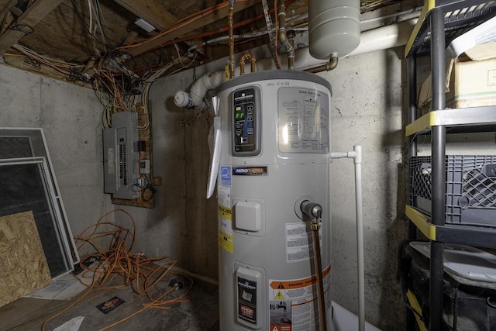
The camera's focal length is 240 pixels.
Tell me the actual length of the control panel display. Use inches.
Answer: 11.5
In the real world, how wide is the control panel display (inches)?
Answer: 4.6
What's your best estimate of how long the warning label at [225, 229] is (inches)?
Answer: 9.0
